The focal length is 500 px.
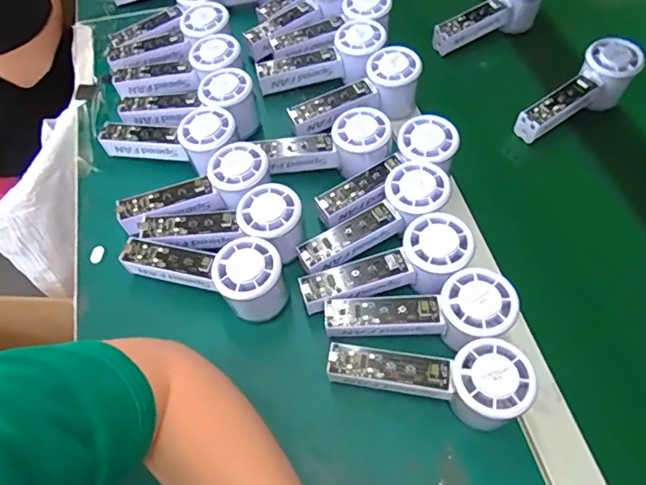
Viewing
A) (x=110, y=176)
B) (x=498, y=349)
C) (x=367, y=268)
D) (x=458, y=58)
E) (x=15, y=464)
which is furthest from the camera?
(x=458, y=58)

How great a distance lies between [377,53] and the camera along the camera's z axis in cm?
54.6

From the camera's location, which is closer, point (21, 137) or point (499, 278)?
point (499, 278)

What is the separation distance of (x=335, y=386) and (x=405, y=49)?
1.203 ft

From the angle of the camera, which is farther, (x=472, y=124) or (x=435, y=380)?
(x=472, y=124)

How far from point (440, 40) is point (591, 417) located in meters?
0.603

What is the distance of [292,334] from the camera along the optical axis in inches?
17.39

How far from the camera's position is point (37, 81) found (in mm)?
664

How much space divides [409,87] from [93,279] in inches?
14.91

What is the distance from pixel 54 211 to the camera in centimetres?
68.4

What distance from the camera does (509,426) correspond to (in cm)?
39.7

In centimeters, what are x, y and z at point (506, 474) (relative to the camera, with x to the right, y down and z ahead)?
(13.7, 17.4, 38.0)

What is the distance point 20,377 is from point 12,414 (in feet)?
0.086

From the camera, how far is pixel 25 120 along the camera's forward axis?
0.736 meters

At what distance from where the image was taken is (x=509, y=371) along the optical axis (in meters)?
0.364

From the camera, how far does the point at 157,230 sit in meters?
0.458

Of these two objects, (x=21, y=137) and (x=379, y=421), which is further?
(x=21, y=137)

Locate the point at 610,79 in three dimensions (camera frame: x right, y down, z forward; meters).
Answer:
(0.314, -0.178, 0.559)

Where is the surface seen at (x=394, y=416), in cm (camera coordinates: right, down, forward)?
(5.7, 13.9, 40.2)

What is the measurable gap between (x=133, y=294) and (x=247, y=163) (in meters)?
0.163

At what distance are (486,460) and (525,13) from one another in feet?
1.796

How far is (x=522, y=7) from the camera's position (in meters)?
0.643

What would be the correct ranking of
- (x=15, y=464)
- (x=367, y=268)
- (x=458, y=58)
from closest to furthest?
(x=15, y=464)
(x=367, y=268)
(x=458, y=58)
